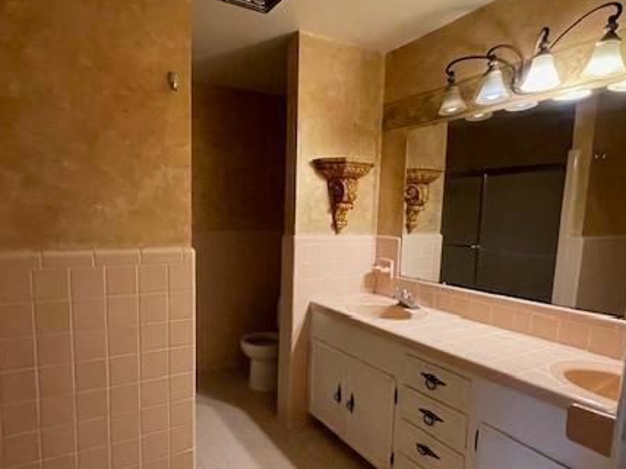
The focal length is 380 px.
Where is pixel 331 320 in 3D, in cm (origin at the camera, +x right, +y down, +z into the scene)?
(8, 49, 213)

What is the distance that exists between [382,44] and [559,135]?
1094 mm

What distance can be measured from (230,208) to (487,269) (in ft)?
6.29

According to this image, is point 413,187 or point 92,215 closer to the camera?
point 92,215

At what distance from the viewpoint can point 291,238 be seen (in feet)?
7.26

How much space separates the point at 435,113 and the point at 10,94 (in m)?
1.96

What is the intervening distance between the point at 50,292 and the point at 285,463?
151cm

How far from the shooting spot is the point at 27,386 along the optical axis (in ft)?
3.33

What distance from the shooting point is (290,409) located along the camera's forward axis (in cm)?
227

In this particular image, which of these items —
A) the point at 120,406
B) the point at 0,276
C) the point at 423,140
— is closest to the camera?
the point at 0,276

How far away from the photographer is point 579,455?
116 cm

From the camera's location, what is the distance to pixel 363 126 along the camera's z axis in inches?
95.7

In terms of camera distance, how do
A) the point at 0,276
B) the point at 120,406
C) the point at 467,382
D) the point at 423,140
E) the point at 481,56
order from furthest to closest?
the point at 423,140 → the point at 481,56 → the point at 467,382 → the point at 120,406 → the point at 0,276

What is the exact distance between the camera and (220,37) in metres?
2.19

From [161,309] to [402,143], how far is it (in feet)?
5.82

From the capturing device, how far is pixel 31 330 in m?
1.02

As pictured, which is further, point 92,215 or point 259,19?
point 259,19

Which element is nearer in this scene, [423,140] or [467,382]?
[467,382]

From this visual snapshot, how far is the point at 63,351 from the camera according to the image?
1.07 m

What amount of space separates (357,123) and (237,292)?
1.66 meters

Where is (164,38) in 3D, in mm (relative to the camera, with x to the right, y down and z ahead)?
(-503, -649, 1230)

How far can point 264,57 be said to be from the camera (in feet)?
8.27

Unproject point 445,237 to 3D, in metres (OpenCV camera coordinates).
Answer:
(0.72, 0.03, 2.27)
